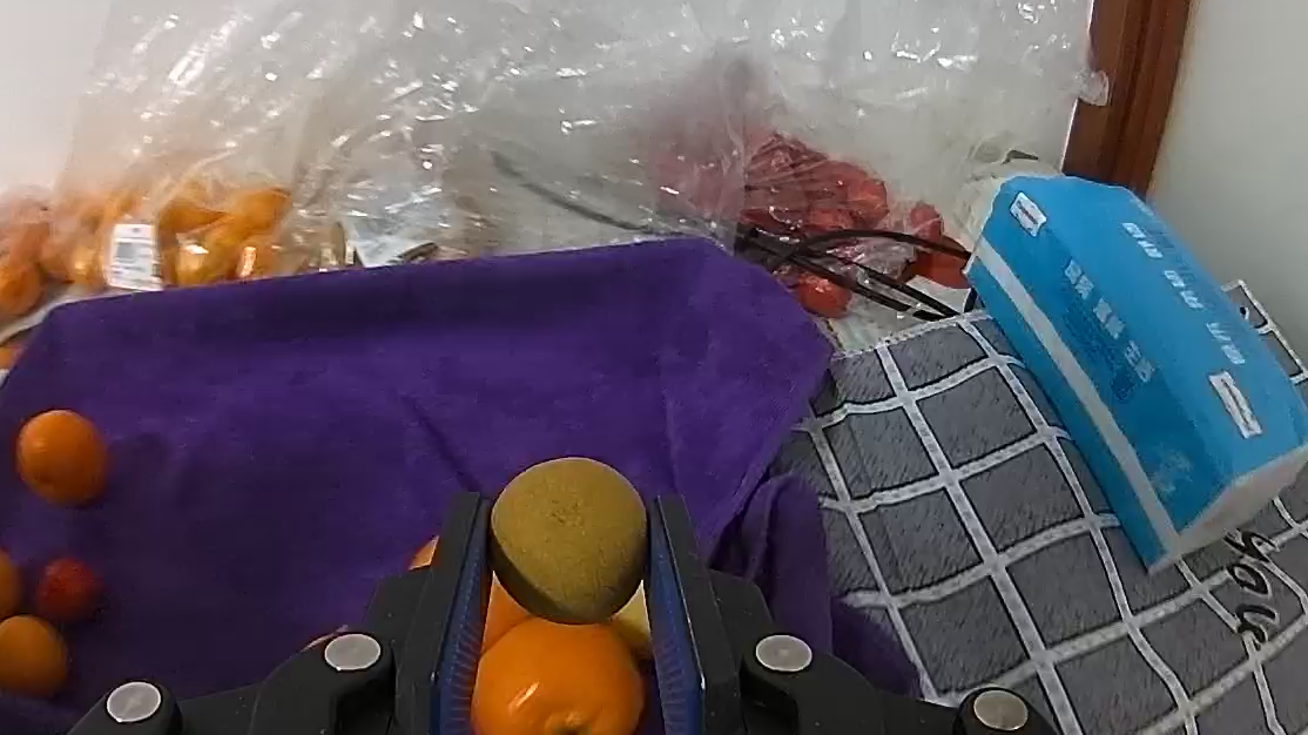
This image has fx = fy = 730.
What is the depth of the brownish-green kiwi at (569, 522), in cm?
11.4
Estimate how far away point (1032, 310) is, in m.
0.239
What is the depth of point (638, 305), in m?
0.289
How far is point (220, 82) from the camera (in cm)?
33.5
